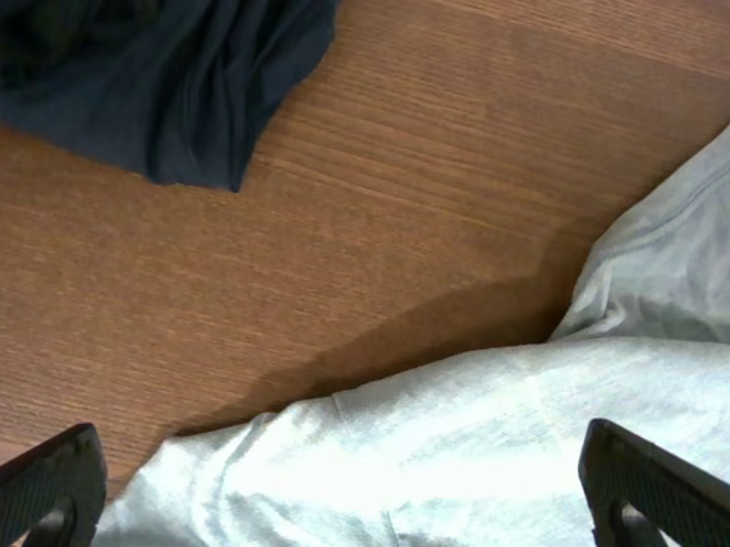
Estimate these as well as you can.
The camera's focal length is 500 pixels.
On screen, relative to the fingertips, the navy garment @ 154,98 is higher.
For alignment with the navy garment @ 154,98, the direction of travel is left.
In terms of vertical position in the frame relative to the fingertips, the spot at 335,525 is further down.
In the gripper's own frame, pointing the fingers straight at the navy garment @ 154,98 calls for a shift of 3.0 inches left and 1.9 inches up.
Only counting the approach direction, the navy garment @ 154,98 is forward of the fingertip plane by 5.4 inches.
